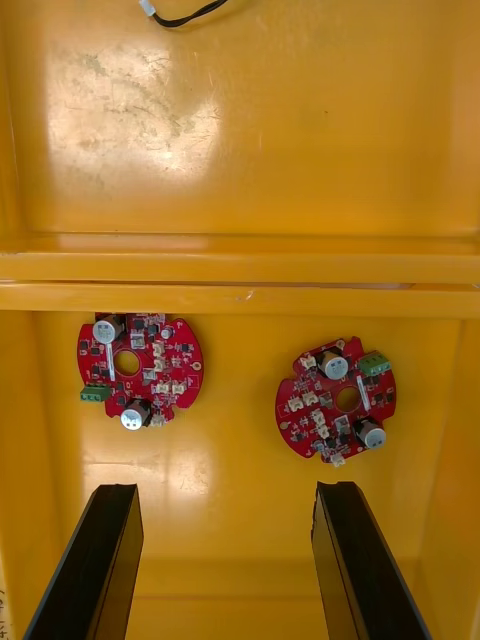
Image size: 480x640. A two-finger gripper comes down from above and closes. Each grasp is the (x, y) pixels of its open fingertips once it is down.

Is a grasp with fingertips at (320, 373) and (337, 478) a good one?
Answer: No

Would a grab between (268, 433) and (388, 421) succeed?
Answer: Yes

